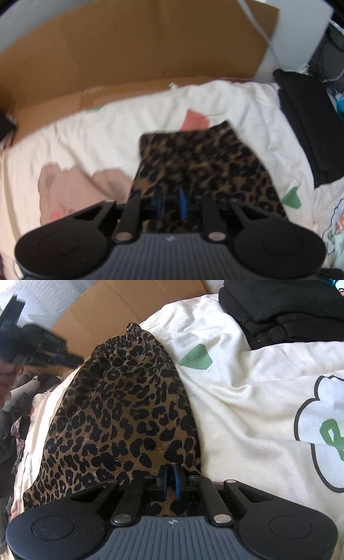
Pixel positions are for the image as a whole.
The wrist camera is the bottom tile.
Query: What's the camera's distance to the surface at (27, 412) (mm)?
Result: 523 millimetres.
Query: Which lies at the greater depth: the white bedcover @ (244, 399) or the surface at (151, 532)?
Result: The white bedcover @ (244, 399).
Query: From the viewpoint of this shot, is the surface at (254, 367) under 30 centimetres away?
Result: Yes.
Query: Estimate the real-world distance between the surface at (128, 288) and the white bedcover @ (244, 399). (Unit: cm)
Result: 47.3 centimetres.
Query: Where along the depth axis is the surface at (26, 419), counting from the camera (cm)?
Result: 50.3 centimetres.
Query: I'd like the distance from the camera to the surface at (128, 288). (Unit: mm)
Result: 374 millimetres.
